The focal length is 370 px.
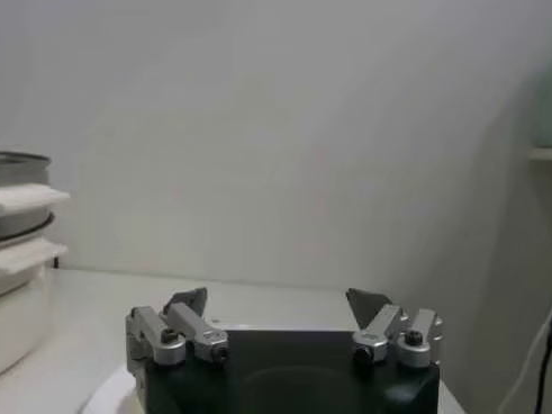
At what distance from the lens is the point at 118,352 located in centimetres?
44.1

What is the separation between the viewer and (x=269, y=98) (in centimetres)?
62.2

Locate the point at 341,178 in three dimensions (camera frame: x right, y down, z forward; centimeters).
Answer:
(11.1, -4.9, 64.6)

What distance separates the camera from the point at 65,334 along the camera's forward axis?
0.46m

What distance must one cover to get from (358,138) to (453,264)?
28.4cm

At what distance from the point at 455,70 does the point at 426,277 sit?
35.5 centimetres

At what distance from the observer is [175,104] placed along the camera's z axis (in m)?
0.62

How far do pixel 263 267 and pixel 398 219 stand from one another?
0.828 ft

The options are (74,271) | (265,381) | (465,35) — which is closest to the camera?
(265,381)

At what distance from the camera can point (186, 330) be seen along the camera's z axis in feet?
0.52

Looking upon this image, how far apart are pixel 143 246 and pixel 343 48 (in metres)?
0.48

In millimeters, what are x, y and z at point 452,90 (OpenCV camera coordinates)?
(289, -191, 623)

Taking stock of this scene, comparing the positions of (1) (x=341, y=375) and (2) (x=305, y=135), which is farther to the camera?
(2) (x=305, y=135)

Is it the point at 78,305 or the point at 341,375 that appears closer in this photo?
the point at 341,375

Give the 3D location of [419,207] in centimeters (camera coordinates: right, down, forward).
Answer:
(24.9, 0.1, 65.6)

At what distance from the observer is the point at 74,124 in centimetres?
63.5

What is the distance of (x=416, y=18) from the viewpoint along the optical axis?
60.0 cm

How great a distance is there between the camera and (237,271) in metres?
0.68

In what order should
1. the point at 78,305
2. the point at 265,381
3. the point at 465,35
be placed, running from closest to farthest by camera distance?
the point at 265,381, the point at 78,305, the point at 465,35

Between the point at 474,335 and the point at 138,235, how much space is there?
0.65m

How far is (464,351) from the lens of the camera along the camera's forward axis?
704 mm

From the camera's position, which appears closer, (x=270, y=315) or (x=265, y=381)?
(x=265, y=381)

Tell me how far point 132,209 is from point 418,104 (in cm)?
52.5
